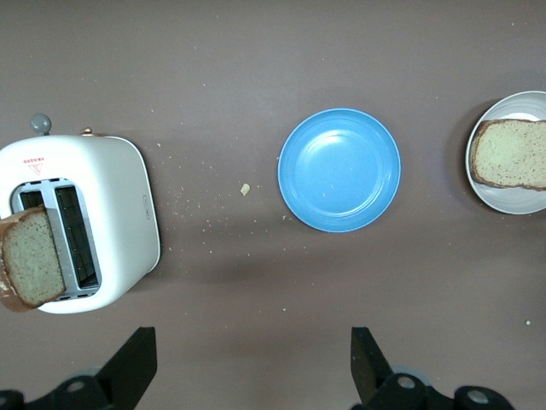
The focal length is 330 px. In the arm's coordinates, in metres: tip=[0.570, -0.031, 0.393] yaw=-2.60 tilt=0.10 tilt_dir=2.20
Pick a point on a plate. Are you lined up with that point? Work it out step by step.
Plate: pixel (339, 157)
Going straight down, the gripper lands at: (267, 200)
Offset right in the picture ≈ 0.119 m
Offset up in the picture ≈ 0.070 m
Picture right, in the arm's axes = (cos(yaw), sin(yaw)) = (cos(-2.60), sin(-2.60)) = (-0.857, -0.516)
Picture up, in the arm's axes = (-sin(yaw), cos(yaw)) = (0.516, -0.857)
Move = offset right × picture right + offset up × picture up = 0.119 × (-0.857, -0.516) + 0.070 × (0.516, -0.857) = (-0.066, -0.121) m
New position = tip + move = (0.570, -0.031) + (-0.066, -0.121) = (0.504, -0.152) m
Distance to move = √((-0.066)² + (-0.121)²) = 0.138 m
Lined up (within 0.02 m)? 0.138 ≥ 0.02, so no
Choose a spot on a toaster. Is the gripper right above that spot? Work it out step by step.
Toaster: pixel (88, 177)
Going straight down, the gripper lands at: (267, 200)
Offset right in the picture ≈ -0.208 m
Offset up in the picture ≈ 0.059 m
Picture right, in the arm's axes = (cos(yaw), sin(yaw)) = (cos(-2.60), sin(-2.60)) = (-0.857, -0.516)
Picture up, in the arm's axes = (-sin(yaw), cos(yaw)) = (0.516, -0.857)
Move = offset right × picture right + offset up × picture up = -0.208 × (-0.857, -0.516) + 0.059 × (0.516, -0.857) = (0.209, 0.057) m
New position = tip + move = (0.570, -0.031) + (0.209, 0.057) = (0.779, 0.026) m
Distance to move = √(0.209² + 0.057²) = 0.217 m
Lined up (within 0.02 m)? 0.217 ≥ 0.02, so no
